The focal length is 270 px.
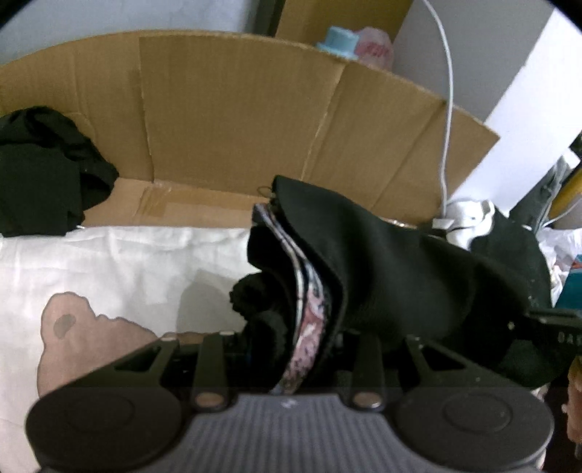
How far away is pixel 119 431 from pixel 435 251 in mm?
197

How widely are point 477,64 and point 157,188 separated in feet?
1.645

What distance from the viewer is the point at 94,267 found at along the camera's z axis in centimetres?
24.1

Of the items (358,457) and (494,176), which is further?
(494,176)

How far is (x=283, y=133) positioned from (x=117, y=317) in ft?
0.895

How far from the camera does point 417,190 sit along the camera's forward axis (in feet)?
1.164

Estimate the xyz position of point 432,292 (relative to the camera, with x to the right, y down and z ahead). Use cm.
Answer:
(9.8, 2.9, 16.6)

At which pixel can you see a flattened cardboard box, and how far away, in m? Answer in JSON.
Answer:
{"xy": [255, 120], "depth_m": 0.277}

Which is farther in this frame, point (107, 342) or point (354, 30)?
point (354, 30)

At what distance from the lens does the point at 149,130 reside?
0.279m

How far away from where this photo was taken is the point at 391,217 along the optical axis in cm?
41.3

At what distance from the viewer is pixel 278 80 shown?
0.233m

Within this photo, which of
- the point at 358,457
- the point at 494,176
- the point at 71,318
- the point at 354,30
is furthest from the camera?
the point at 354,30

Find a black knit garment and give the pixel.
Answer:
(392, 269)

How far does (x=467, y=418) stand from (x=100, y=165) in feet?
1.431

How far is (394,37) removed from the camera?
1.348 ft

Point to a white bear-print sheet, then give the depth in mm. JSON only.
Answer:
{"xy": [120, 262], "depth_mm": 254}

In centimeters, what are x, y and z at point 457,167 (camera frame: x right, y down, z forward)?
(23.0, -11.5, 30.6)

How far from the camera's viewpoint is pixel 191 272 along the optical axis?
273 mm

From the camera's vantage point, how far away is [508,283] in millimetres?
152
